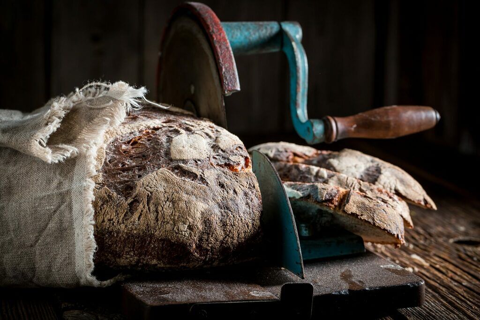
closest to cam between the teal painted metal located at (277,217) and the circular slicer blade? teal painted metal
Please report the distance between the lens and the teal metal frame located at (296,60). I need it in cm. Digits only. 82
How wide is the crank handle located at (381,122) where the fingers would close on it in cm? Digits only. 3
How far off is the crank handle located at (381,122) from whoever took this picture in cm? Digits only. 78
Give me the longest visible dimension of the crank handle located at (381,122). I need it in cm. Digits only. 11
